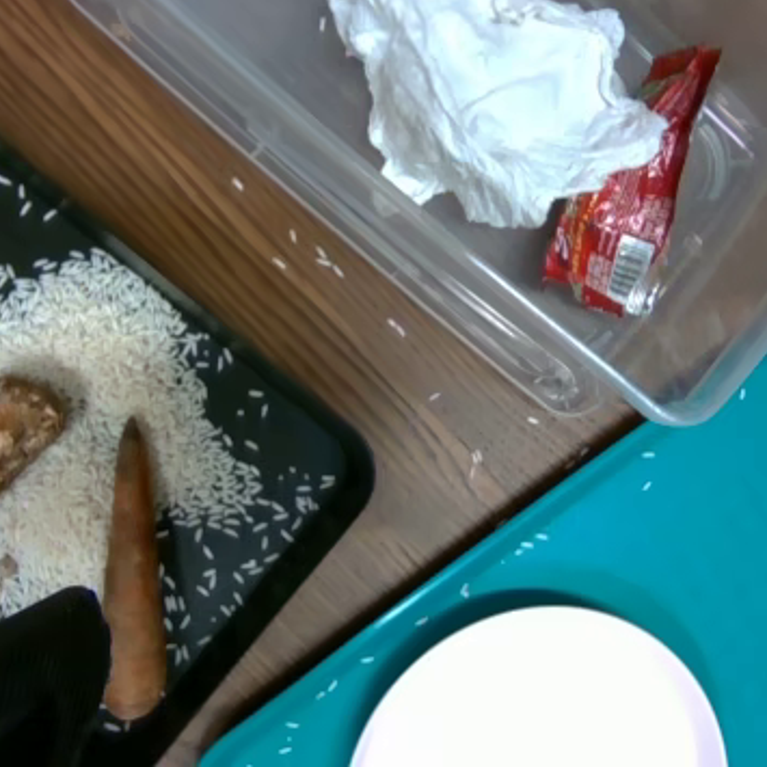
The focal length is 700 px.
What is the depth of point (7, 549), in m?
0.30
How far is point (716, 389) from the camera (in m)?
0.25
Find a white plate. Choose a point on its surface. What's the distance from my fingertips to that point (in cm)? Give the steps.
Where the fingertips would meet: pixel (439, 628), depth ≈ 9.5 cm
White plate: pixel (556, 690), depth ≈ 34.0 cm
Ahead = object depth - fingertip depth = 34.0 - 9.5 = 24.5 cm
Right of the fingertips ≈ 5.5 cm
Down from the fingertips ≈ 11.7 cm
Straight-line distance = sqrt(ahead^2 + right^2 + down^2) = sqrt(24.5^2 + 5.5^2 + 11.7^2) = 27.7 cm
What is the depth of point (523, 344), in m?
0.35
